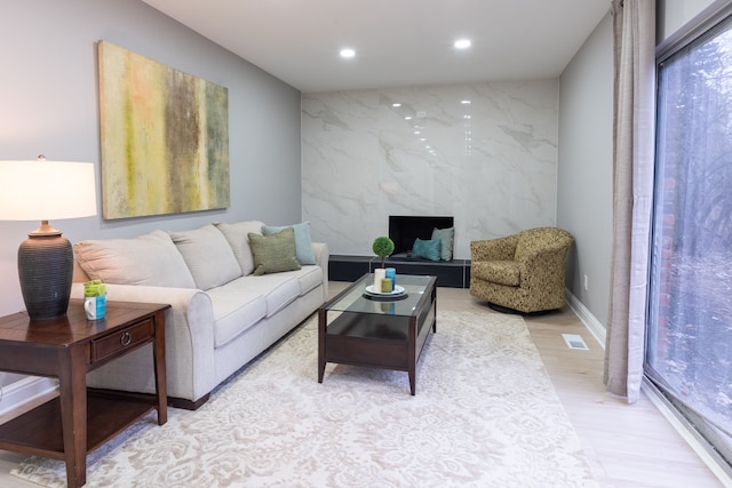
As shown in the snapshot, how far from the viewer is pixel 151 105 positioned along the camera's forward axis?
3396 mm

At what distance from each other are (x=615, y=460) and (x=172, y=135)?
355cm

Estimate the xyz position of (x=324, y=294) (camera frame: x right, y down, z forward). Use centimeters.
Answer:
(-41, 49, 450)

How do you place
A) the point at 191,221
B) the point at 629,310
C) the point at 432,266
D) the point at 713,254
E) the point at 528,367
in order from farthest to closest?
the point at 432,266, the point at 191,221, the point at 528,367, the point at 629,310, the point at 713,254

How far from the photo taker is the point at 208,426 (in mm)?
2299

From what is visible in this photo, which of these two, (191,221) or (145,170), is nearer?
(145,170)

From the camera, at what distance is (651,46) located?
241 cm

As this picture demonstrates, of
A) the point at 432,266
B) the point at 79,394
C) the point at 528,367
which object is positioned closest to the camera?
the point at 79,394

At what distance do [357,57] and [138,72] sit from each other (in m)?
2.16

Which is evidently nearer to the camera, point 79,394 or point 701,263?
point 79,394

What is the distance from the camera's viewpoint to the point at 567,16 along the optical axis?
3566 millimetres

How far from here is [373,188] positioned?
622 cm

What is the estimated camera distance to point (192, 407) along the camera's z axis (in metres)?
2.46

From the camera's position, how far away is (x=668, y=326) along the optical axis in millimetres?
2611

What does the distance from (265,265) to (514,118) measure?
3608 millimetres

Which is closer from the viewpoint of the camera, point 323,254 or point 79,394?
point 79,394

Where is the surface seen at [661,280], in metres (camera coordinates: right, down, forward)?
(1.71, 0.21, 2.68)

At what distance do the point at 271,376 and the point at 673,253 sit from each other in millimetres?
2438

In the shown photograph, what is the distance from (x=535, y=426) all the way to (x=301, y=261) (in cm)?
260

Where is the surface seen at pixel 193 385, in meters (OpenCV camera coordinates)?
(-0.90, 0.74, 2.42)

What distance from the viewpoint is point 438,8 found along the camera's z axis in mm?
3412

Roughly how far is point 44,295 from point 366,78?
4302 millimetres

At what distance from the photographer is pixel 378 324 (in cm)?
309
